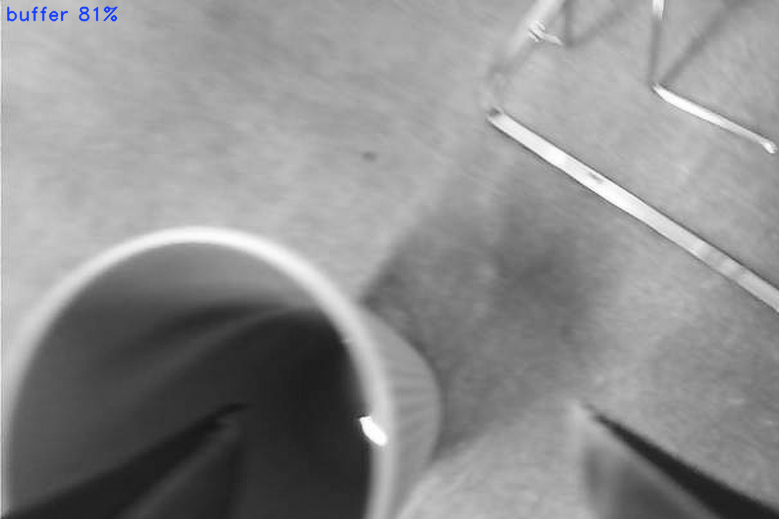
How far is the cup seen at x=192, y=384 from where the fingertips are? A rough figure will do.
approximately 7 cm
